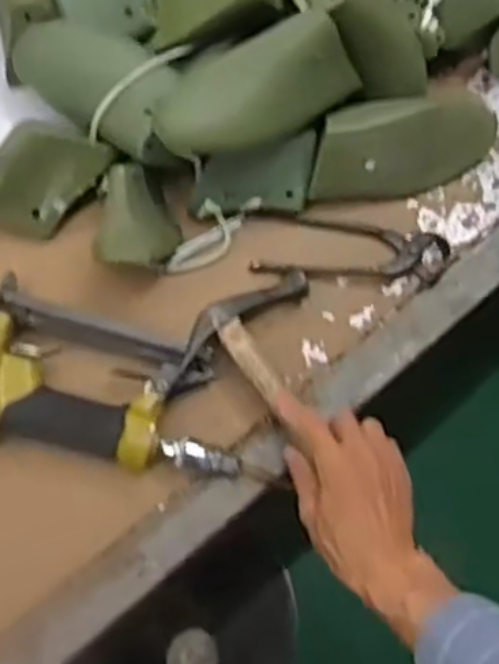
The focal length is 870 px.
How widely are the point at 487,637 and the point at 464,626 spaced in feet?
0.046

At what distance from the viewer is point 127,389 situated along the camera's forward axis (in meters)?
0.677

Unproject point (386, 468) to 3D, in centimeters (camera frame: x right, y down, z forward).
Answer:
(9.8, 9.6, 63.7)

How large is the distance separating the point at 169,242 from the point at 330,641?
679 mm

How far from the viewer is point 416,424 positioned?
1506 mm

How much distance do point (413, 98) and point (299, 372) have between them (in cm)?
24.7

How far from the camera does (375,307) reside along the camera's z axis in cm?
72.7

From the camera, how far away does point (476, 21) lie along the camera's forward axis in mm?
768

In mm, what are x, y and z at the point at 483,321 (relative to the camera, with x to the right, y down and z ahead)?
(378, -18, 1411)

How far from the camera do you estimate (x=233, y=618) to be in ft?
4.115

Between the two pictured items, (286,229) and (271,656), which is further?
(271,656)

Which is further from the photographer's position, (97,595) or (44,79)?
(44,79)

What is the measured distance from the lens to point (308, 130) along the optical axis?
2.382 feet

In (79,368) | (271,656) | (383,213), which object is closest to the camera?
(79,368)

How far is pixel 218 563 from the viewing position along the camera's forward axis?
125.2cm

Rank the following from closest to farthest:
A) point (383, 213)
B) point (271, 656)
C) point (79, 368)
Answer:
1. point (79, 368)
2. point (383, 213)
3. point (271, 656)

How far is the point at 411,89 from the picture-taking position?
2.394 ft

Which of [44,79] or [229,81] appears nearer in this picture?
[229,81]

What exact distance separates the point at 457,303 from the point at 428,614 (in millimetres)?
284

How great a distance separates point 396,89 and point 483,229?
0.146m

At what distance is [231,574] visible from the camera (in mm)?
1251

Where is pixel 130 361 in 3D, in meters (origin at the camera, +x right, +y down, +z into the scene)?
(-0.092, 0.022, 0.687)

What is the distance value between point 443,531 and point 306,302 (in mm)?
911
